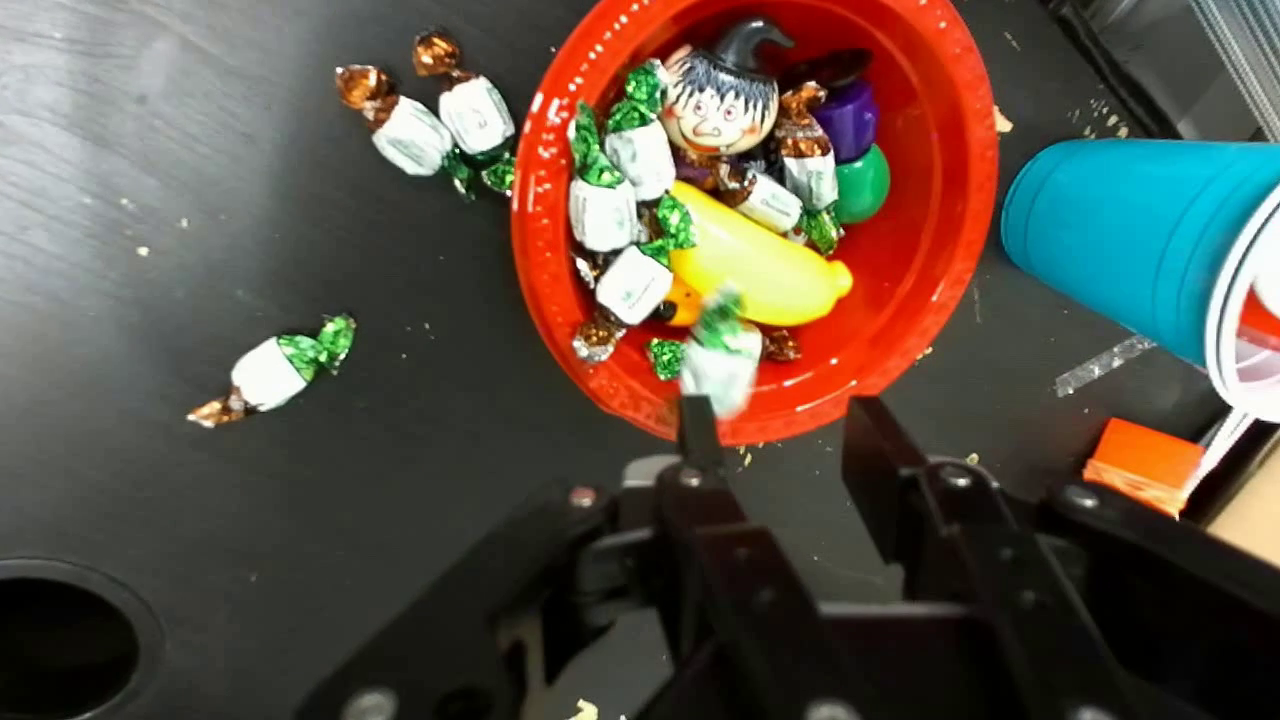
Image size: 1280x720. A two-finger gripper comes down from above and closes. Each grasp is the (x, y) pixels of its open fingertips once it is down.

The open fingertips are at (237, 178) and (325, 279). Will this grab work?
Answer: No

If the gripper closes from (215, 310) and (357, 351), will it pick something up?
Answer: No

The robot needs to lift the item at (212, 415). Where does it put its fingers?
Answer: [[221, 331], [311, 411]]

